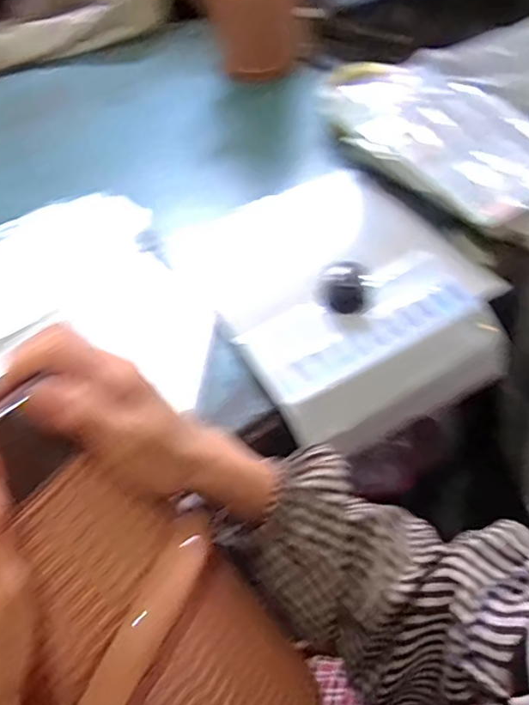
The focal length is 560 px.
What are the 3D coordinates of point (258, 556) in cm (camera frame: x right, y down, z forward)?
(-0.4, 13.0, 36.6)

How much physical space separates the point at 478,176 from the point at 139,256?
16.61 inches

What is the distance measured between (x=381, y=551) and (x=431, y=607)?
0.042 m

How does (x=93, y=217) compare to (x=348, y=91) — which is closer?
(x=93, y=217)

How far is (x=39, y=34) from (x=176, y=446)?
3.362 ft

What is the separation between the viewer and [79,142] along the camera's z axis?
2.877 feet

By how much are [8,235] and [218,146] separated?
369mm

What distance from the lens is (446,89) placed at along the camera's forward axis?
0.768 metres

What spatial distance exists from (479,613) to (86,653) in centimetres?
21.5

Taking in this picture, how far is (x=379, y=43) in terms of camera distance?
185.7cm

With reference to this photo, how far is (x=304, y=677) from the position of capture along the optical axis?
397 millimetres

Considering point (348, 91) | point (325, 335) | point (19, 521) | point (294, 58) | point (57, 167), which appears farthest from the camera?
point (294, 58)

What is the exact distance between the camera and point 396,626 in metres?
0.368

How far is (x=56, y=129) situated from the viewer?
0.874 metres

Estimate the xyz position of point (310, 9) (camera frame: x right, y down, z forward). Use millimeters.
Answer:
(88, -661, 1034)

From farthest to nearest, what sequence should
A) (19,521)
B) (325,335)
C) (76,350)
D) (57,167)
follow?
(57,167) > (325,335) > (76,350) > (19,521)

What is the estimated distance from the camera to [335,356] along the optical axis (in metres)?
0.576

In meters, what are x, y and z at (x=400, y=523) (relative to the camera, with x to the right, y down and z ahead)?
(0.100, 0.124, 0.418)

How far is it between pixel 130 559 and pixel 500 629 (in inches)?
8.03

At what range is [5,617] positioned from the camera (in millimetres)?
253

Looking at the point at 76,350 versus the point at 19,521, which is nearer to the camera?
the point at 19,521

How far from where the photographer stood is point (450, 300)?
0.607 metres

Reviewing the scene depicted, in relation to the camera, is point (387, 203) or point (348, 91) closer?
point (387, 203)
